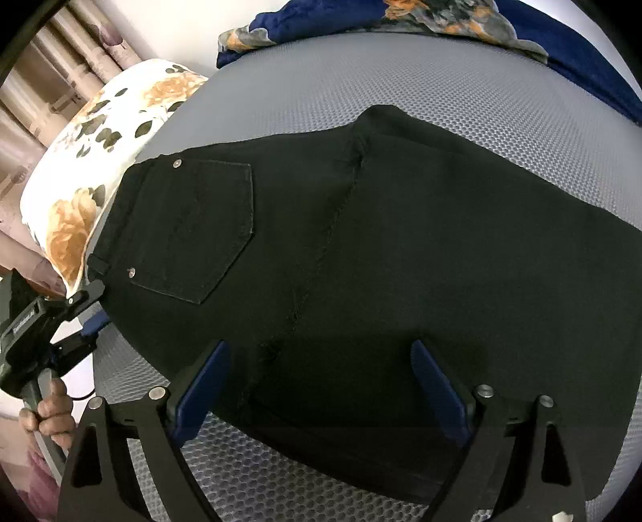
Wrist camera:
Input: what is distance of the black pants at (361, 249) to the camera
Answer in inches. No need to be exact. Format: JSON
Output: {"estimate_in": 5}
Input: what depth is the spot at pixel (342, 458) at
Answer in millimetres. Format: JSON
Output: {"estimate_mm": 97}
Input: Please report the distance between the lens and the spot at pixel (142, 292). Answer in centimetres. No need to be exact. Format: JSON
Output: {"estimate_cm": 17}
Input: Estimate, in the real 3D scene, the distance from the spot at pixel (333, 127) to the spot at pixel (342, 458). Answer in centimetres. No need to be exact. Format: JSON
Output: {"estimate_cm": 25}
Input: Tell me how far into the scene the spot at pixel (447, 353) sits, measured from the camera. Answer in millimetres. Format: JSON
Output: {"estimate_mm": 107}
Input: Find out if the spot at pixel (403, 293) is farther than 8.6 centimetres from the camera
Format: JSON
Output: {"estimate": true}
